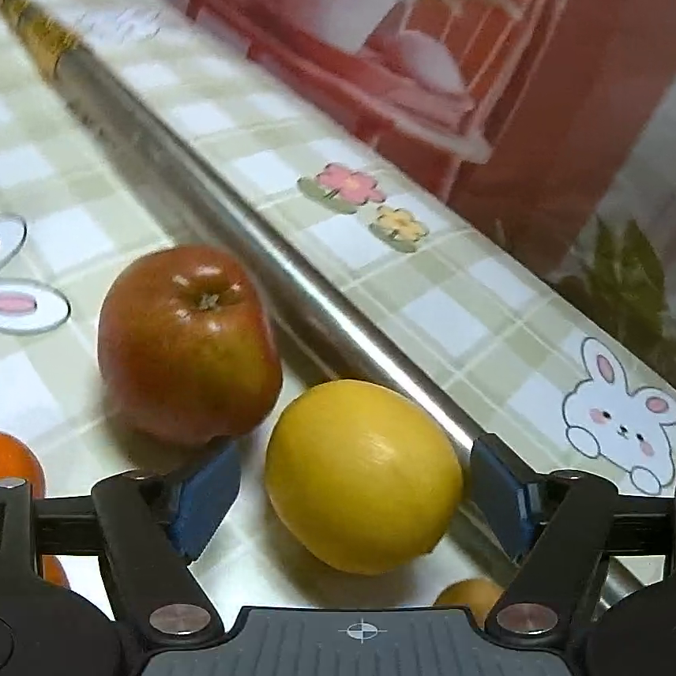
To grasp the big yellow citrus seen at (362, 474), the gripper must open about six centimetres.
distance from the big yellow citrus seen at (362, 474) to the brown apple seen at (186, 353) is roughly six centimetres
